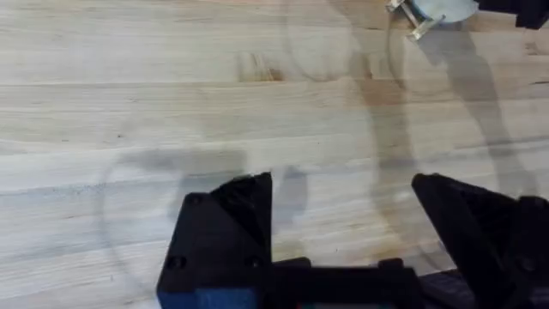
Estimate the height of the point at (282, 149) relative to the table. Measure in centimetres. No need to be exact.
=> 0 centimeters
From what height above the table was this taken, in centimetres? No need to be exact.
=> 48 centimeters
